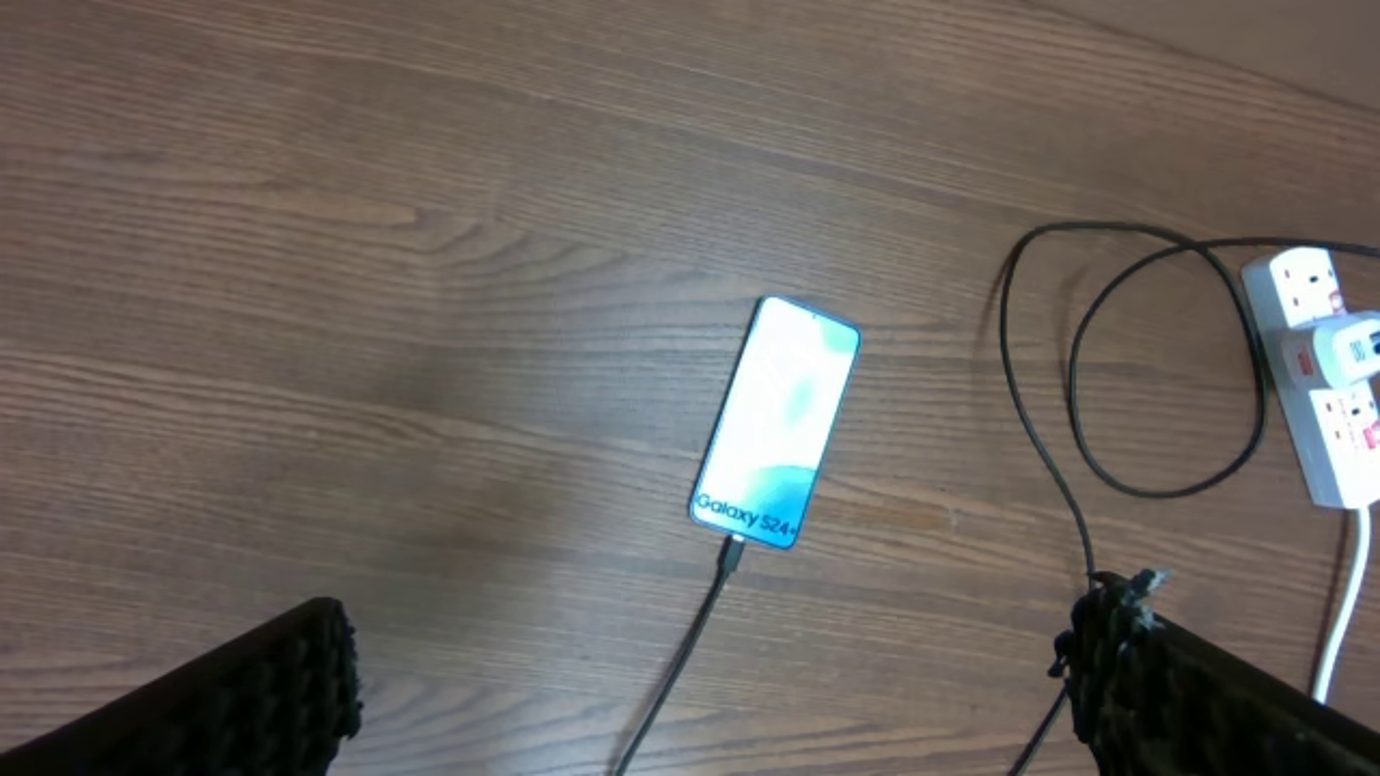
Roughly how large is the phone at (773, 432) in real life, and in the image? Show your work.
True size ≈ 15.6 cm
Endpoints: (740, 533), (814, 311)
Size in the image = sqrt((814 - 740)^2 + (533 - 311)^2) = 234 px
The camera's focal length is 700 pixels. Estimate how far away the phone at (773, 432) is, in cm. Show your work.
Depth = focal length * true size / size in the image = 700 * 15.6 / 234 = 46.7 cm
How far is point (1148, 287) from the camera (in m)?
0.54
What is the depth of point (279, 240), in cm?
41.6
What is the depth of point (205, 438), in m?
0.40
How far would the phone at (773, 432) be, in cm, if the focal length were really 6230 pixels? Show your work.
Depth = focal length * true size / size in the image = 6230 * 15.6 / 234 = 415.3 cm
